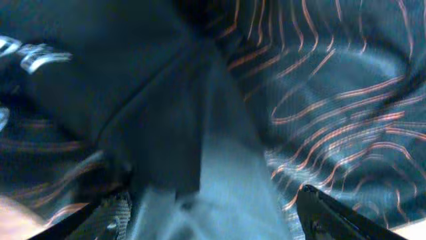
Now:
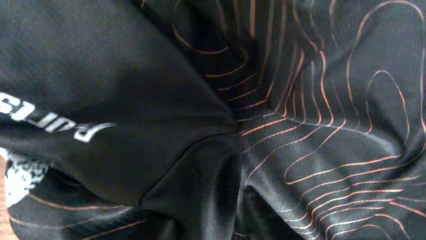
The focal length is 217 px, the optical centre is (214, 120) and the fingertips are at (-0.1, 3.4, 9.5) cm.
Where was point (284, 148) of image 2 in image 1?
[269, 85]
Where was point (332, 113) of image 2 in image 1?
[317, 34]
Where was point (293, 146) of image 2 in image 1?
[280, 81]
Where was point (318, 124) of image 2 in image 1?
[300, 48]
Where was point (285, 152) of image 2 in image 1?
[270, 90]
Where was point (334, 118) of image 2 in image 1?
[319, 39]
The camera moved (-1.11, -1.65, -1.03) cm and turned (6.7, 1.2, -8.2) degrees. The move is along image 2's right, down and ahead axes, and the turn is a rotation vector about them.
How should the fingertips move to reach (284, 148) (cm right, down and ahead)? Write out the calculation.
In image 1: (269, 85)
Lens distortion: small
Without the rotation = (269, 85) rotated by (-6.7, -1.2, 8.2) degrees = (266, 118)
Shift in y = 118 - 148 = -30 px
Pixels from centre = 118 - 120 = -2 px
Depth = (focal length * move down - pixels from centre * move ahead) / shift = (217 * (-1.65) - (-2) * (-1.03)) / (-30) = (-358.05 - 2.06) / (-30) = -360.11 / (-30) = 12.0 cm
Right of the camera = (x - centre x) * depth / focal length = (284 - 214) * 12.0 / 217 = 3.9 cm
Down from the camera = (y - centre y) * depth / focal length = (148 - 120) * 12.0 / 217 = 1.5 cm
From the fingertips = (right, down, depth) - fingertips = (3.9, 1.5, 12.0) - (-0.1, 3.4, 9.5) = (4.0, -1.9, 2.5) cm
Between the fingers? no
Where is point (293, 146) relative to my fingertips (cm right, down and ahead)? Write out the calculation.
In image 1: (280, 81)
Lens distortion: small
Without the rotation = (280, 81) rotated by (-6.7, -1.2, 8.2) degrees = (277, 116)
Shift in y = 116 - 146 = -30 px
Pixels from centre = 116 - 120 = -4 px
Depth = (focal length * move down - pixels from centre * move ahead) / shift = (217 * (-1.65) - (-4) * (-1.03)) / (-30) = (-358.05 - 4.12) / (-30) = -362.17 / (-30) = 12.1 cm
Right of the camera = (x - centre x) * depth / focal length = (293 - 214) * 12.1 / 217 = 4.4 cm
Down from the camera = (y - centre y) * depth / focal length = (146 - 120) * 12.1 / 217 = 1.4 cm
From the fingertips = (right, down, depth) - fingertips = (4.4, 1.4, 12.1) - (-0.1, 3.4, 9.5) = (4.5, -2.0, 2.6) cm
Between the fingers? no
